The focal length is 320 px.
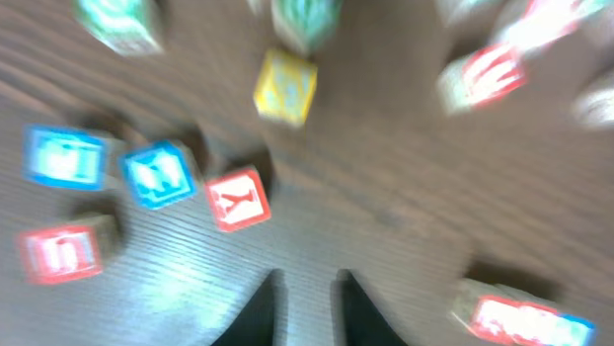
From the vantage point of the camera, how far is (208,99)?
0.707 ft

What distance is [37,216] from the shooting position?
0.205 meters

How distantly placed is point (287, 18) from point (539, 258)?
27.1 cm

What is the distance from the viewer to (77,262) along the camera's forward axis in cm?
18.3

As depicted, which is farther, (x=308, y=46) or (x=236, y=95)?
(x=236, y=95)

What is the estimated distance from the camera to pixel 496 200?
253 millimetres

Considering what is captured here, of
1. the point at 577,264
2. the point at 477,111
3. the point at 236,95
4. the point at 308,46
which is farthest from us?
the point at 577,264

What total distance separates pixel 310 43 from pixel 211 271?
16.6 cm

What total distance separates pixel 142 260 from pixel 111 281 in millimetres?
25

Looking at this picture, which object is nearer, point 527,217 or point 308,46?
point 308,46

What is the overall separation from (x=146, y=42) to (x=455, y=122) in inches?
8.64

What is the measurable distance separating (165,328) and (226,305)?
0.145ft

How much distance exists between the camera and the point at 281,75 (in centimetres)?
19.1

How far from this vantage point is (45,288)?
0.209 meters

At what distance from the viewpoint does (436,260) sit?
24.9 centimetres

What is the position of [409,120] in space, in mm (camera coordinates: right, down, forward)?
(76, -39, 237)

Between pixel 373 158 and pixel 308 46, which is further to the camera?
pixel 373 158

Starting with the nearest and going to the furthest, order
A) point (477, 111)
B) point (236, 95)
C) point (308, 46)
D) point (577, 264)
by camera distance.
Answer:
point (308, 46) < point (236, 95) < point (477, 111) < point (577, 264)

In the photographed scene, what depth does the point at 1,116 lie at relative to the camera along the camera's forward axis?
198 mm

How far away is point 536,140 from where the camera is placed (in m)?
0.255

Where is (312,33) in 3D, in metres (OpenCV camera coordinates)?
(0.003, -0.084, 0.192)

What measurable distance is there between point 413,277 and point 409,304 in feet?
0.073

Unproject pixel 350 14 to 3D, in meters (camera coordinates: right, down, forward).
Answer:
(0.031, -0.112, 0.225)
